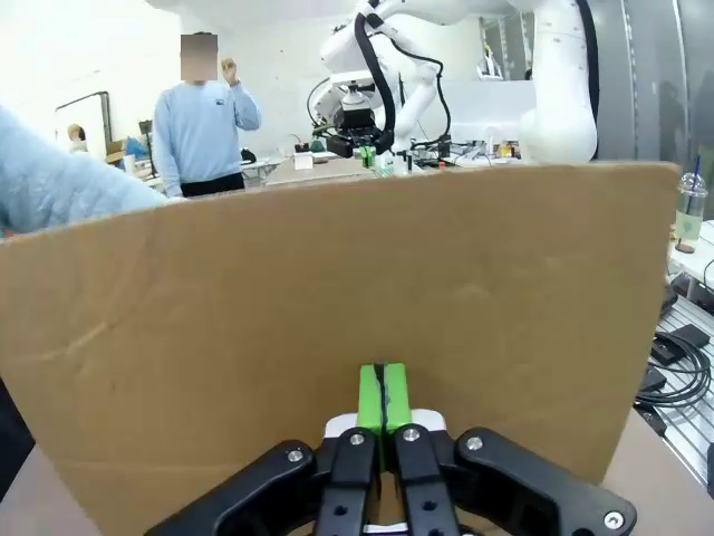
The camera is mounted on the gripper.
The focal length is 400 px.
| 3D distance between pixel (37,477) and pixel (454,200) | 42 cm. |
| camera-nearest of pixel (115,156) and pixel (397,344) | Pixel (397,344). |
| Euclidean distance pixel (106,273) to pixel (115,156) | 573 cm. |
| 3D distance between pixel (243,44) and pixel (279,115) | 108 cm. |
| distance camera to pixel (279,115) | 493 cm. |
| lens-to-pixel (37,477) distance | 26 cm. |
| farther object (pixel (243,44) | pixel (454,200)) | Pixel (243,44). |
